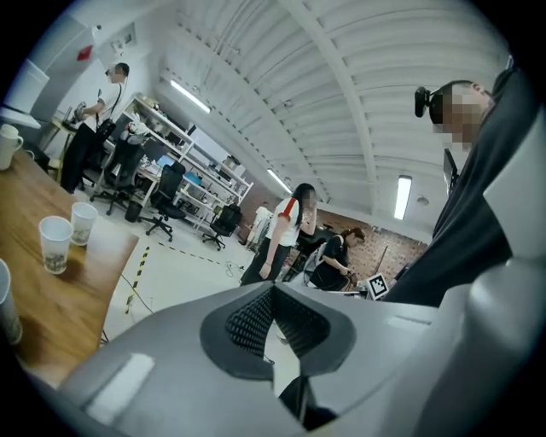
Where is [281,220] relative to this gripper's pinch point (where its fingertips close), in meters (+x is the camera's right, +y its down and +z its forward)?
(0.067, -0.019, 0.884)

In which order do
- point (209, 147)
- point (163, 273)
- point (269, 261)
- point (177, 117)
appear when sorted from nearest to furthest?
point (269, 261), point (163, 273), point (177, 117), point (209, 147)

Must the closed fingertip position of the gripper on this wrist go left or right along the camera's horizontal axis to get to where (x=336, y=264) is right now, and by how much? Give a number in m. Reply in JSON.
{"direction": "right", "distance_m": 0.680}

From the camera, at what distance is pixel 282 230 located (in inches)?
38.95

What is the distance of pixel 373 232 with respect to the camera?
2.75 metres

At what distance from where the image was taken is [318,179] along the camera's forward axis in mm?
3397

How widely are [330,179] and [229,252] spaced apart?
3122mm

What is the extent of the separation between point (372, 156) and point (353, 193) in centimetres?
152.7

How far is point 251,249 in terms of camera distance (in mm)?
4344

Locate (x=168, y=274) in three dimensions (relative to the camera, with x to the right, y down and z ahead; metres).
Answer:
(-1.162, 0.654, 1.139)

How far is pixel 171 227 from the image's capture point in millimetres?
2014

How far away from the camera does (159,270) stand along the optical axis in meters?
1.09

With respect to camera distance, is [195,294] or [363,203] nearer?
[195,294]

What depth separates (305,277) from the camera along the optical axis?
4.681 feet

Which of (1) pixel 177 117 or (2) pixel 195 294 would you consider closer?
(2) pixel 195 294

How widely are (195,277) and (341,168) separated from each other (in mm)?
3251

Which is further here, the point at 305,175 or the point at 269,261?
the point at 305,175

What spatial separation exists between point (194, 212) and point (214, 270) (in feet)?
8.04

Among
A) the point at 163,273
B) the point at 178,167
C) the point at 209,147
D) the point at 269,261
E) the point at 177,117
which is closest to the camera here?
the point at 269,261

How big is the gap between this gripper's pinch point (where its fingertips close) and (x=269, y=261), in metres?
0.88

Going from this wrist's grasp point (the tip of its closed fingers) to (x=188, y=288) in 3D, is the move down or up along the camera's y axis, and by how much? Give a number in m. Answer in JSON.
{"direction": "down", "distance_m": 0.753}

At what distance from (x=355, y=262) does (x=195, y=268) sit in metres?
3.34

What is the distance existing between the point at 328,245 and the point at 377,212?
249.4cm

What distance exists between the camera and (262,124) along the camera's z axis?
2.51 metres

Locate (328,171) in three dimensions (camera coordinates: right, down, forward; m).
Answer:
(1.358, -1.063, 2.853)

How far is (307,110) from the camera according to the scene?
1.68 metres

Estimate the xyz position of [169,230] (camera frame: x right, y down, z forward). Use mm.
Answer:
(-1881, 269, 1981)
